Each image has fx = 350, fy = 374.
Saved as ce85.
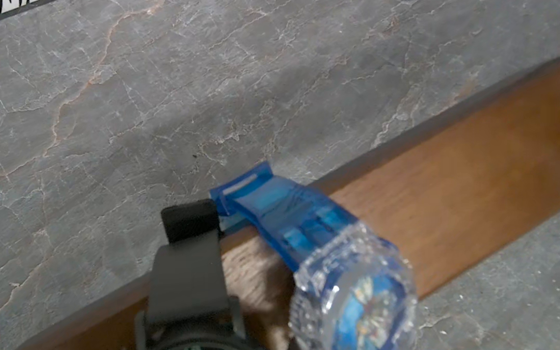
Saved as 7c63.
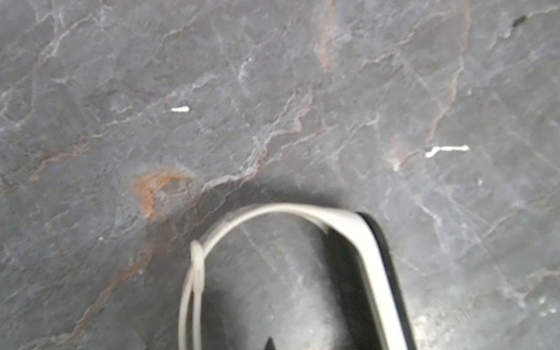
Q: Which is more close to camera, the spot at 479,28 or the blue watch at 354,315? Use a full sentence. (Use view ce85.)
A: Looking at the spot at 479,28 and the blue watch at 354,315, the camera sits closer to the blue watch at 354,315.
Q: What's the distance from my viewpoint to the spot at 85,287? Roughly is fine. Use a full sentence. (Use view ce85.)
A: Along the camera's viewing axis, the spot at 85,287 is 23 cm out.
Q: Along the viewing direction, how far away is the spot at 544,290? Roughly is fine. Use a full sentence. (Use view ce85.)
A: The distance between the lens and the spot at 544,290 is 29 cm.
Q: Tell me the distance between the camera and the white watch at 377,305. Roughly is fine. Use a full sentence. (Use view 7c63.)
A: The estimated depth of the white watch at 377,305 from the camera is 10 cm.
